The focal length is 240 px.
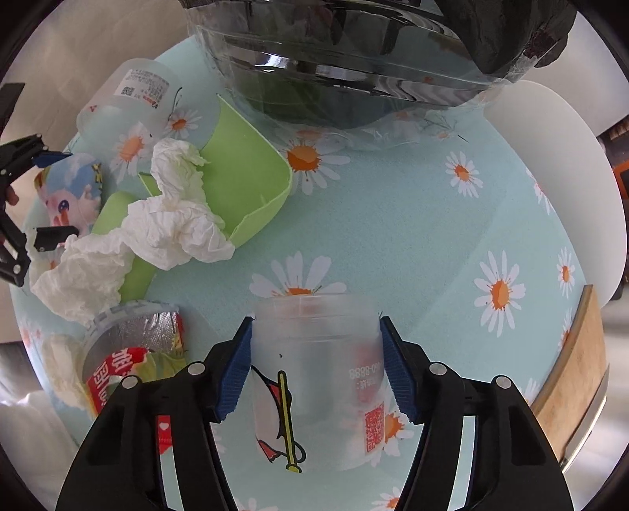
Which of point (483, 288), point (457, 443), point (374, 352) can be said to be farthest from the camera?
point (483, 288)

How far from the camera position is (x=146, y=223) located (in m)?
0.086

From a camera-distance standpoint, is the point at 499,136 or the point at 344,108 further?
the point at 499,136

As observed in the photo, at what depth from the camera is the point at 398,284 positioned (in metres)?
0.147

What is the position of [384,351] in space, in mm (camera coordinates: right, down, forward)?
(33, 42, 104)

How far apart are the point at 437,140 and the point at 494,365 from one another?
0.623 ft

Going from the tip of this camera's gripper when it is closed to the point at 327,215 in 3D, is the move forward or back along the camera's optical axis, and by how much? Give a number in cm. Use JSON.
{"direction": "forward", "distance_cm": 2.1}

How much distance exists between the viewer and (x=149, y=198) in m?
0.084

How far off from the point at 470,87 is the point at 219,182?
150mm

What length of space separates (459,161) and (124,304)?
0.889 feet

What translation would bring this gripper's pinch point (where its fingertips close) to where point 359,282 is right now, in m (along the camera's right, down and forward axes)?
(0.027, -0.024, 0.017)

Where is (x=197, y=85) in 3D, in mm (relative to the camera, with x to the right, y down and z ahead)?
(-110, -166, 163)

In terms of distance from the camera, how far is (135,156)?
0.498 feet

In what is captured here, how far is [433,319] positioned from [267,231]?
0.122m

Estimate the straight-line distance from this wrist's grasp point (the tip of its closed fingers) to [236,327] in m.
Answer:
0.050

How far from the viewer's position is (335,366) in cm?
9.0

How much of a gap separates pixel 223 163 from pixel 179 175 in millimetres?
35

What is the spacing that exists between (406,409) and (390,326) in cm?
4.2

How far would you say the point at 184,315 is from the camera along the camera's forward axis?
139mm

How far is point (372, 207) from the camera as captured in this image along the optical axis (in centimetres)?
15.2

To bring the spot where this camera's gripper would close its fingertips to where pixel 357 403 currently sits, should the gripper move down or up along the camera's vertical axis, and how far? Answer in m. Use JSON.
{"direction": "down", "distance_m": 0.023}

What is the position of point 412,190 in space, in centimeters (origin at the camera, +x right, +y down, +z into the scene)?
(6.9, -5.0, 15.6)

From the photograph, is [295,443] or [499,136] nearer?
[295,443]

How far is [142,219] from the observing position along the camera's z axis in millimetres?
87

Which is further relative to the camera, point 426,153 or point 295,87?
point 426,153

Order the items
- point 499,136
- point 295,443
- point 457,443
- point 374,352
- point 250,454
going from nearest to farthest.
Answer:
point 457,443 < point 295,443 < point 374,352 < point 250,454 < point 499,136

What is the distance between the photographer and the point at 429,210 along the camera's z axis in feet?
0.506
